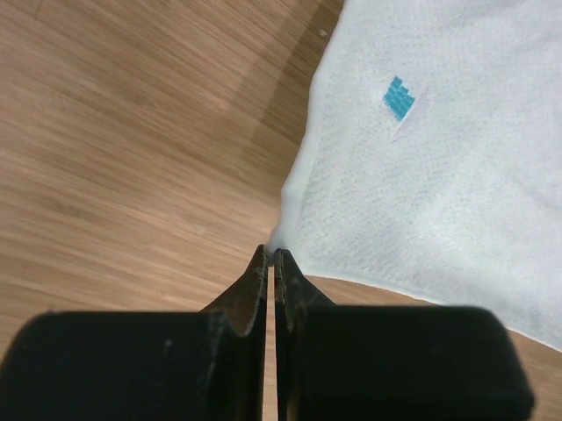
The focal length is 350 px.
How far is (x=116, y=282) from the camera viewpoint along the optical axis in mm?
203

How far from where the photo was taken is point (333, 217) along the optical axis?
209mm

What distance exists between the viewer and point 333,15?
178 millimetres

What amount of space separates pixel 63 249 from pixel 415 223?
0.22 m

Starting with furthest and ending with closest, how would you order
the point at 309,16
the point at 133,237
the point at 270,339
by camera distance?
the point at 133,237 > the point at 309,16 > the point at 270,339

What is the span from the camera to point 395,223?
0.749ft

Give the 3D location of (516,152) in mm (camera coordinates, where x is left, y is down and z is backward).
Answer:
(-167, -43, -242)

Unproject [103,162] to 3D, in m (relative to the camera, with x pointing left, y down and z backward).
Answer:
(0.091, -0.025, -0.174)

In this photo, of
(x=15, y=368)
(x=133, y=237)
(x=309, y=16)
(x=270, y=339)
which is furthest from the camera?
(x=133, y=237)

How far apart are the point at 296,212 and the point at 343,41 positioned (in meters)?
0.10

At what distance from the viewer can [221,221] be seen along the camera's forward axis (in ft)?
0.68

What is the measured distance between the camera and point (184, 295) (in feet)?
0.72

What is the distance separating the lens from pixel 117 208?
0.608 ft

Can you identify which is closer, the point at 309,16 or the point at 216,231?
the point at 309,16

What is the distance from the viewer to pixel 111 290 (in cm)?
20.4

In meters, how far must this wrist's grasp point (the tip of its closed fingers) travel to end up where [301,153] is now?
0.07

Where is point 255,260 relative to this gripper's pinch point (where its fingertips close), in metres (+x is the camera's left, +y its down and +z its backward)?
(0.006, -0.001, 0.023)

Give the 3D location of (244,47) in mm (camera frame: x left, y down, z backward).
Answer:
(19, -83, -172)

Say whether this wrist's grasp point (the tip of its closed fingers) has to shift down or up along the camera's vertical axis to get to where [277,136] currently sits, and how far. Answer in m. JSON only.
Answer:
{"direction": "up", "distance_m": 0.061}

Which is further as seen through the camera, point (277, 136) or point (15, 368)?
point (277, 136)

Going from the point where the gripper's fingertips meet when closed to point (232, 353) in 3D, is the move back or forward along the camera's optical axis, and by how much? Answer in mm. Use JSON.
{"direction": "back", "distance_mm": 107}

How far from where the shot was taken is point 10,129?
0.513 ft

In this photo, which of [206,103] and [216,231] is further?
[216,231]

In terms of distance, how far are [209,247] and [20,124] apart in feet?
0.37

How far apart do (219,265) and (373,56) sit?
15.3 cm

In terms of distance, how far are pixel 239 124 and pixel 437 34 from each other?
0.409 feet

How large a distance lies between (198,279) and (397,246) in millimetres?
134
